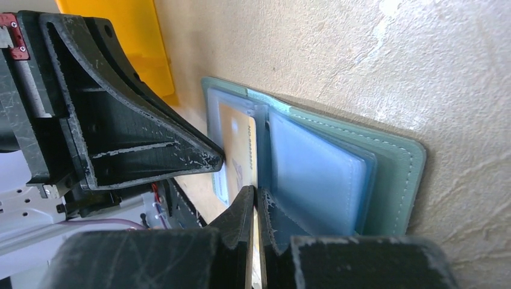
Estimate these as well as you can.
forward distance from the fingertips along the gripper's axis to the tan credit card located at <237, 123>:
0.036 m.
